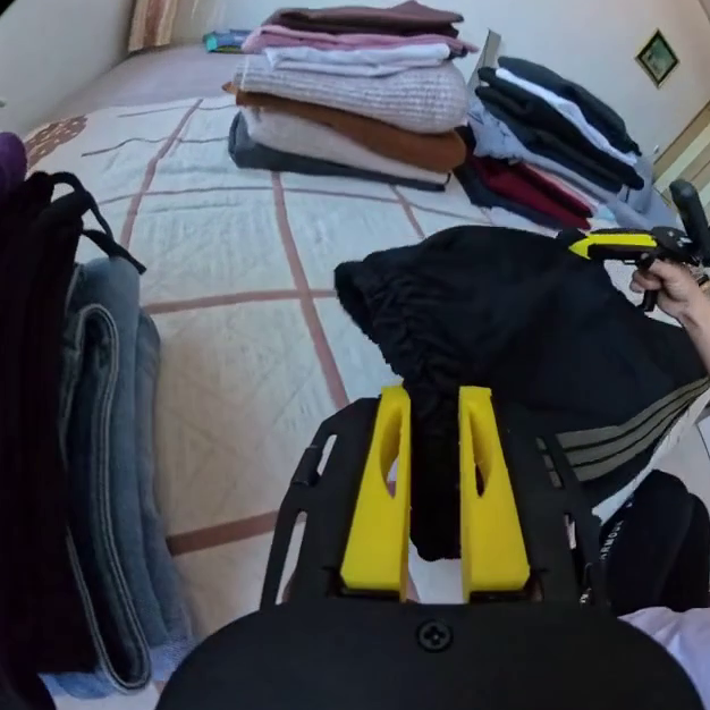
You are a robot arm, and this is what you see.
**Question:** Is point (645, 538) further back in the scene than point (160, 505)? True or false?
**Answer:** True

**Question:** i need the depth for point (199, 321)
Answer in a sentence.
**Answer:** From the lens, point (199, 321) is about 332 millimetres away.

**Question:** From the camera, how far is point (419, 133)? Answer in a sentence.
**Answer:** In this image, the depth of point (419, 133) is roughly 519 millimetres.

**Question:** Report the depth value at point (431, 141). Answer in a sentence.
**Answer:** As far as I can tell, point (431, 141) is 536 millimetres from the camera.

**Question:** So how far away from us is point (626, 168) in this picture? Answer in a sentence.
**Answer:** Relative to the camera, point (626, 168) sits at a depth of 540 millimetres.

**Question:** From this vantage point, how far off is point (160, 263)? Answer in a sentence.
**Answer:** Point (160, 263) lies at roughly 366 millimetres from the camera.

